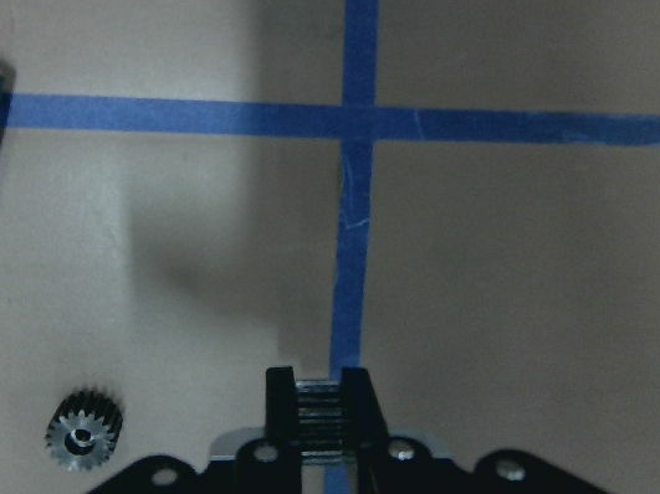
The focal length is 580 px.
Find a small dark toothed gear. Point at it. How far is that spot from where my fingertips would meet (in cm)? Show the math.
Where the fingertips would meet: pixel (316, 404), depth ≈ 16.0 cm
Small dark toothed gear: pixel (85, 426), depth ≈ 17.9 cm
Ahead = object depth - fingertip depth = 17.9 - 16.0 = 1.9 cm
Right of the fingertips ≈ -7.0 cm
Down from the fingertips ≈ 1.3 cm
Distance = √(ahead² + right² + down²) = √(1.9² + (-7.0)² + 1.3²) = 7.4 cm
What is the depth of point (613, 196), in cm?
18.7
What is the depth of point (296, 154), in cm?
17.7
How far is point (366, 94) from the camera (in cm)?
17.5
